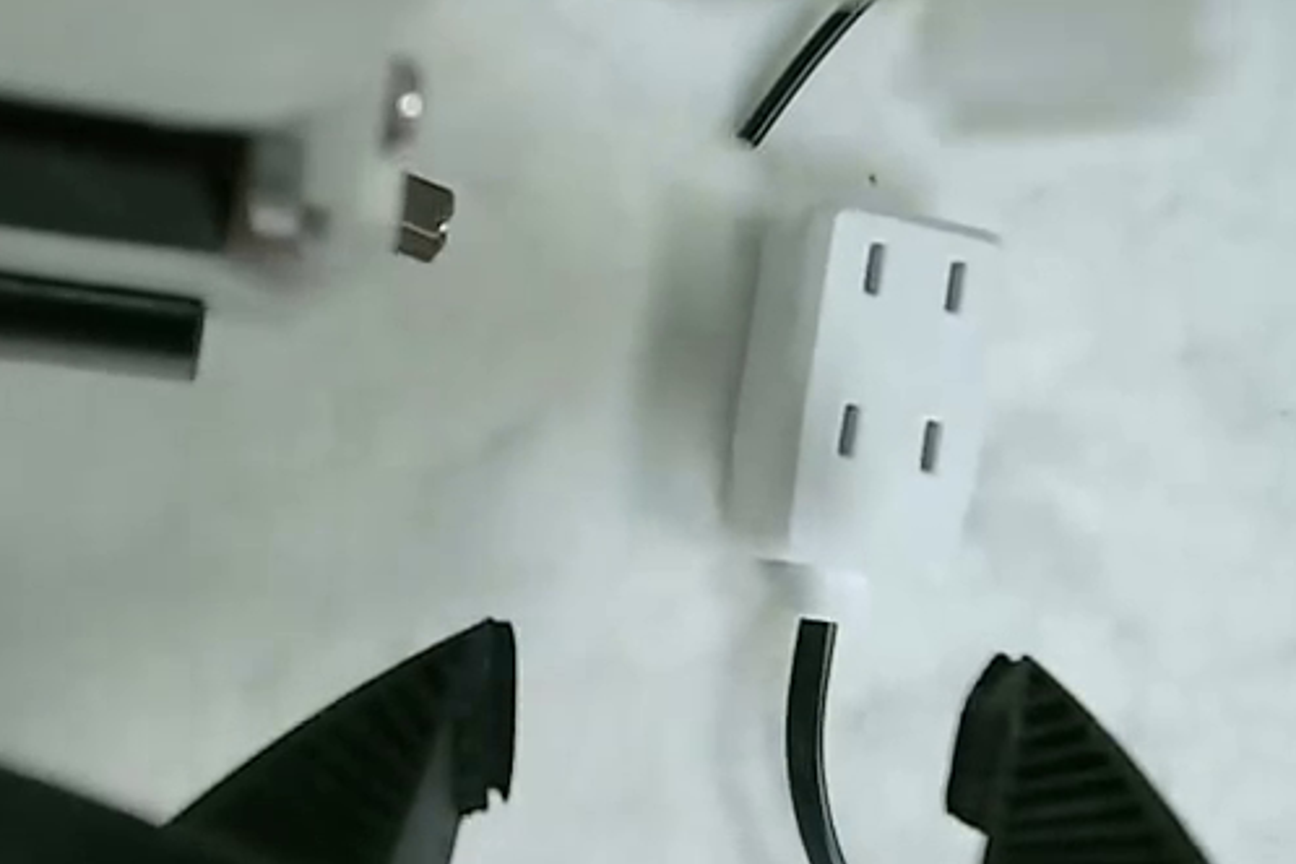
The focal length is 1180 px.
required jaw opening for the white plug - 31 millimeters
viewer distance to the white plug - 149 millimeters
